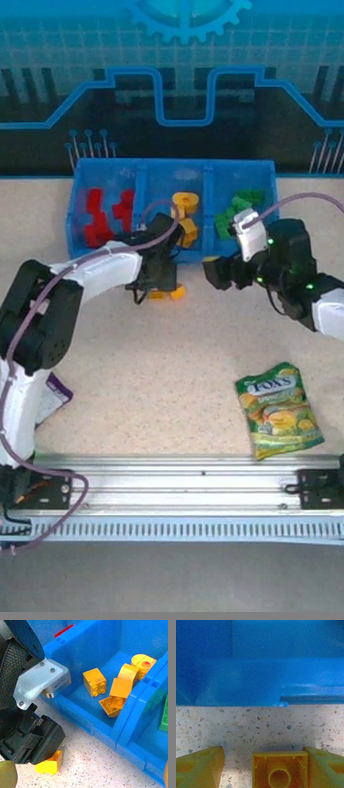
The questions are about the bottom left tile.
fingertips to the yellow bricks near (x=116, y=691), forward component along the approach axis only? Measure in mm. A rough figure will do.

The yellow bricks near (x=116, y=691) are 187 millimeters ahead.

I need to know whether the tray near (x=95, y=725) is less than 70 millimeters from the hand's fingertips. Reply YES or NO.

NO.

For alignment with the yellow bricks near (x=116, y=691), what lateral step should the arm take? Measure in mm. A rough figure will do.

42 millimeters to the right, more or less.

